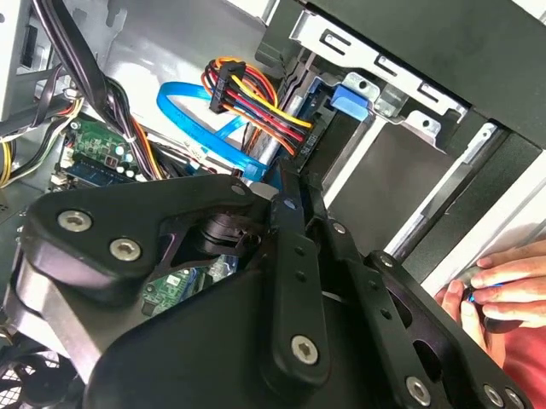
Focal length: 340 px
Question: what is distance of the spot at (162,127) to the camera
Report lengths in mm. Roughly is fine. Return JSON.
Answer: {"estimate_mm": 317}

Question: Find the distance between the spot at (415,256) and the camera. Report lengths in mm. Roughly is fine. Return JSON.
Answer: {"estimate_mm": 172}

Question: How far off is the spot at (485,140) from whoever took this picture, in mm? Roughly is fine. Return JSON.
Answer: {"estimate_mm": 151}

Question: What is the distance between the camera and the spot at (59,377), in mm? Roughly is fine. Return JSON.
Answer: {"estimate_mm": 321}

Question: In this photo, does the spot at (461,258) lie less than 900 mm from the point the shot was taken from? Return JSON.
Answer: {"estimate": true}

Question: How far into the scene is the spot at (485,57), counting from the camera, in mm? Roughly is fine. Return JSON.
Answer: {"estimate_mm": 131}

